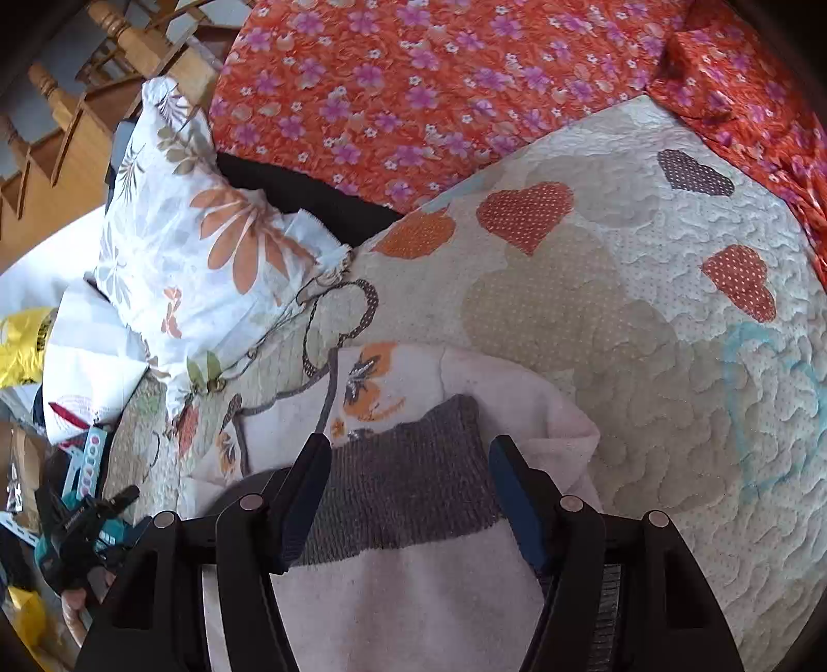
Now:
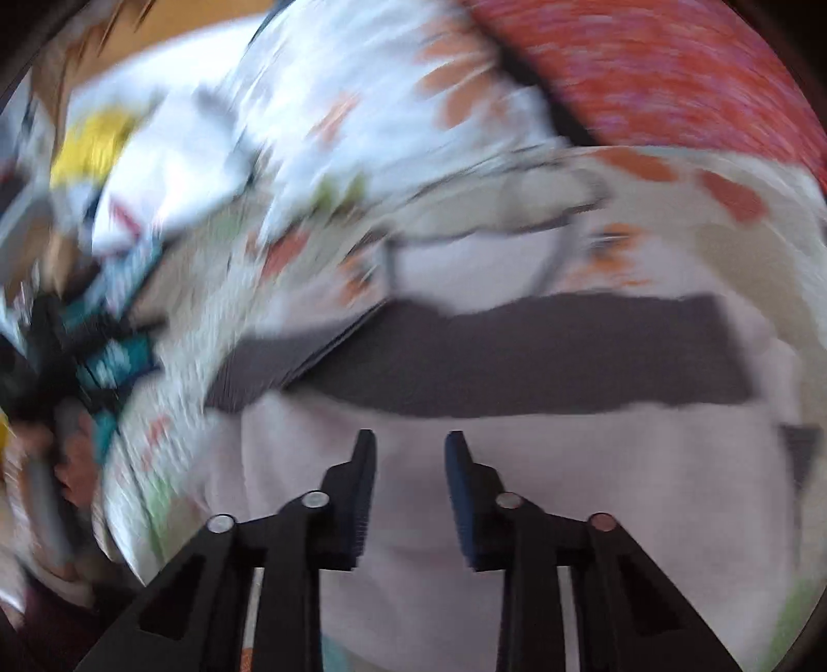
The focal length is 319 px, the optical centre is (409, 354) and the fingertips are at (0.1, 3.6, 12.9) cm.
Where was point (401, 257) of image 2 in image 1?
[246, 430]
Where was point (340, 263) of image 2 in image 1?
[218, 436]
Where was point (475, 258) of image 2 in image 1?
[283, 420]
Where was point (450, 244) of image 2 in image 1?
[270, 409]
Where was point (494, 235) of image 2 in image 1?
[291, 395]
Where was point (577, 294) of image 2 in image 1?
[336, 446]
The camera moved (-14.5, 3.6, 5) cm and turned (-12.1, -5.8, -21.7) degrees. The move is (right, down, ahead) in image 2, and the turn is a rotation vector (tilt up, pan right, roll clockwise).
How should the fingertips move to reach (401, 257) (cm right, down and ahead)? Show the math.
Match in image 1: (246, 430)
Lens distortion: too large to triangulate
Depth by eye ≈ 28.9 cm
Right of the camera ≈ -0.7 cm
Down from the camera ≈ -9.0 cm
From the fingertips = (right, down, depth) - fingertips = (-0.7, -9.0, 28.9) - (0.1, 3.6, 12.9) = (-0.8, -12.6, 16.0) cm
Between the fingers? no
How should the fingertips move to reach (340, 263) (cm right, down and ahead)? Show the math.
Match in image 1: (218, 436)
Lens distortion: too large to triangulate
Depth by eye ≈ 33.3 cm
Right of the camera ≈ -7.6 cm
Down from the camera ≈ -9.9 cm
From the fingertips = (right, down, depth) - fingertips = (-7.6, -9.9, 33.3) - (0.1, 3.6, 12.9) = (-7.7, -13.5, 20.4) cm
Between the fingers? no
